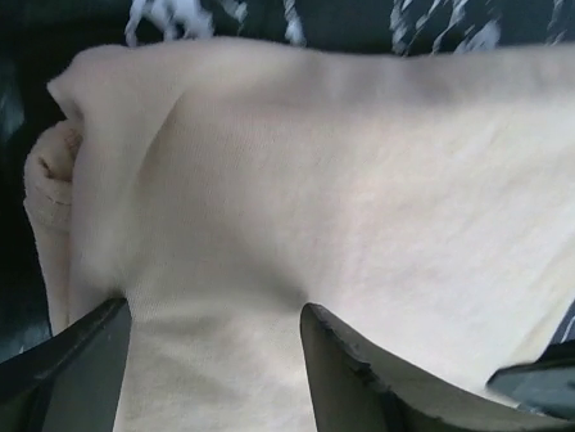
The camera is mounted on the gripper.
Robot, how far are your fingertips from the tan cloth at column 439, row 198? Give it in cm.

I'd put it at 9.4 cm.

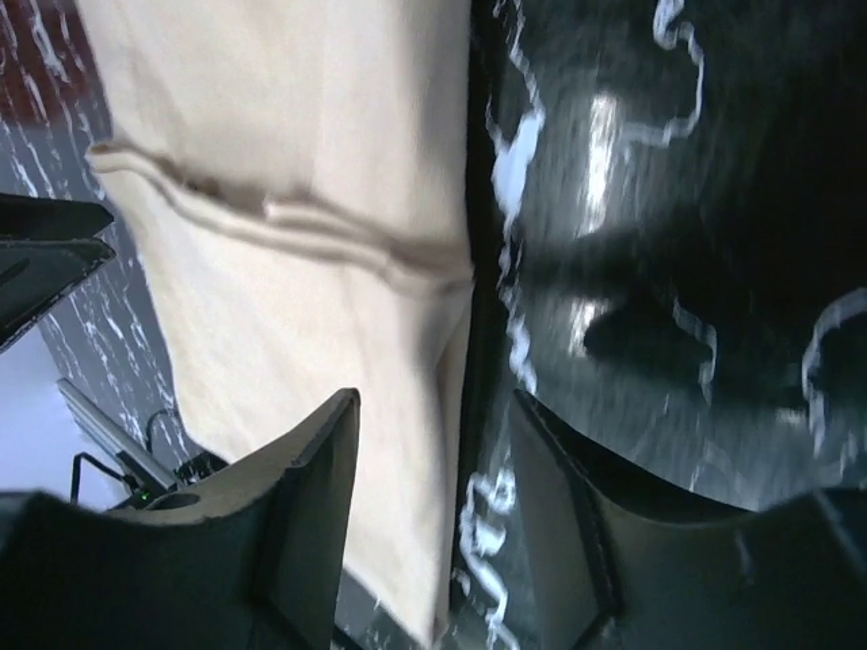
Robot, how far are your fingertips from the tan cloth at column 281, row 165? Give it in cm.

I'd put it at 10.6 cm.

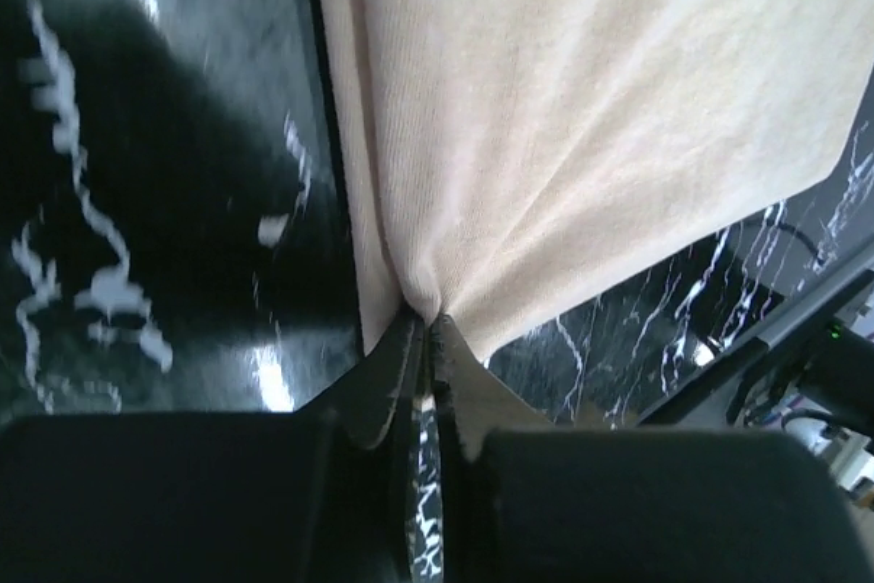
Robot, how far are your fingertips from the tan cloth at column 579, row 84? Give it in cm.

I'd put it at 7.5 cm.

